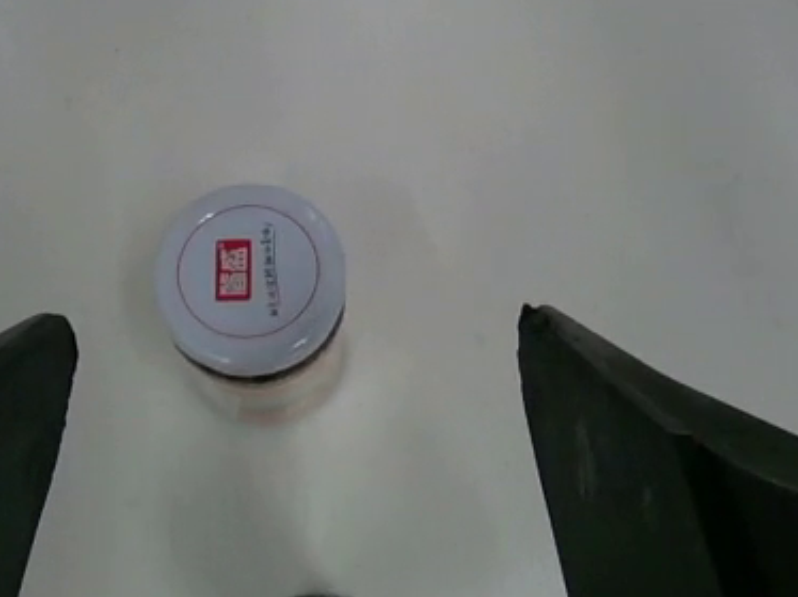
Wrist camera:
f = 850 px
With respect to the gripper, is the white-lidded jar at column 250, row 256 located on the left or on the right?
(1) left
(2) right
1
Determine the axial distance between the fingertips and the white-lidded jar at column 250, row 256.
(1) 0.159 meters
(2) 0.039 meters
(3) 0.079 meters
3
